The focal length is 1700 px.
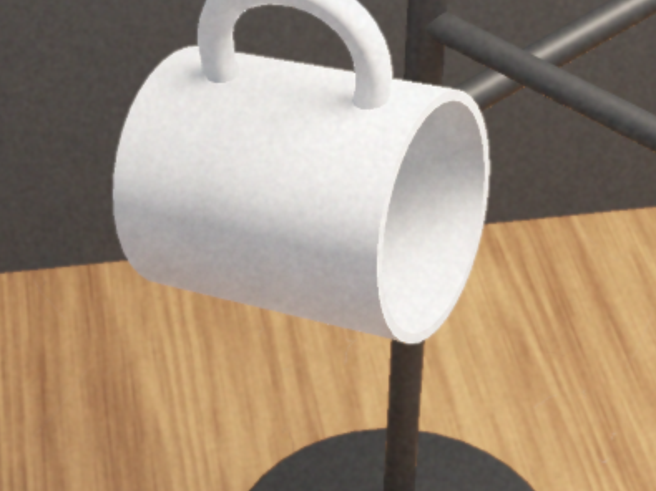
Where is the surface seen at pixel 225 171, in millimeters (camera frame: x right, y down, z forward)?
(-29, -21, 475)

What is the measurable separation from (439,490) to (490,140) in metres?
0.210

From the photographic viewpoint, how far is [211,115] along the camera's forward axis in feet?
1.583

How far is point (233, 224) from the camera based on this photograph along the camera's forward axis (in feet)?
1.561

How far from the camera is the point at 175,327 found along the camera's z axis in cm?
85.8

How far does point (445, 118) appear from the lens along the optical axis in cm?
50.5

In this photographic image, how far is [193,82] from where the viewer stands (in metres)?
0.492

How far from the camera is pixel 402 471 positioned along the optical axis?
2.272 feet

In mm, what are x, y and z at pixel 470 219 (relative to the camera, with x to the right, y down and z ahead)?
(44, -8, 518)

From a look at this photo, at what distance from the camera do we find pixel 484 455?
775 millimetres

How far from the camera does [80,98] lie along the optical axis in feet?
2.707
